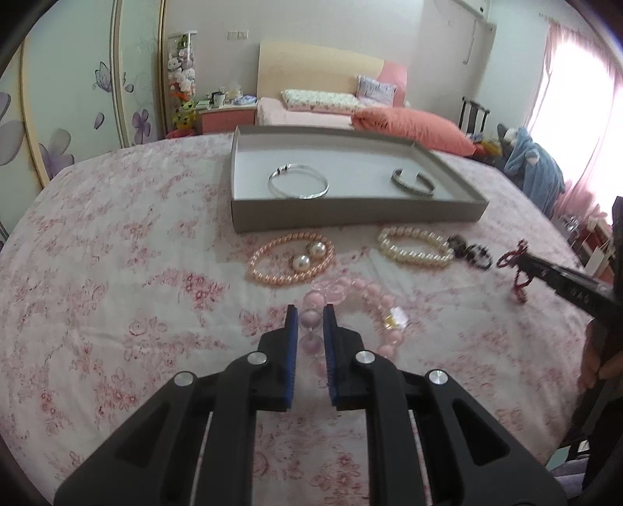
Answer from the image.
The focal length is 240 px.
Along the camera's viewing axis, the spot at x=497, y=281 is 20.9 cm out.
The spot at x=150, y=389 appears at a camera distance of 10.5 cm.
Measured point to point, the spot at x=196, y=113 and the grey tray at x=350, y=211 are 204.9 cm apart.
